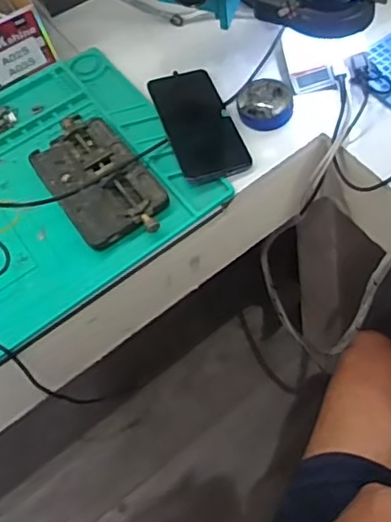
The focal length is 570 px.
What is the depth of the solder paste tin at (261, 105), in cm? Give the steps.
Opposite edges: (236, 103), (293, 103)
True size across the line of sight ≈ 6.4 cm
Apparent size = 293 − 236 = 57 px
Distance from the camera = focal length × true size / apparent size = 570 × 6.4 / 57 = 64.0 cm
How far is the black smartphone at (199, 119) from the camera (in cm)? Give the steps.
Opposite edges: (175, 72), (221, 178)
True size across the line of sight ≈ 12.5 cm
Apparent size = √((221 − 175)² + (178 − 72)²) = 116 px
Distance from the camera = focal length × true size / apparent size = 570 × 12.5 / 116 = 61.4 cm
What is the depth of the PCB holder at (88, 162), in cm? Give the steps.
Opposite edges: (68, 117), (151, 231)
True size across the line of sight ≈ 14.5 cm
Apparent size = √((151 − 68)² + (231 − 117)²) = 141 px
Distance from the camera = focal length × true size / apparent size = 570 × 14.5 / 141 = 58.6 cm
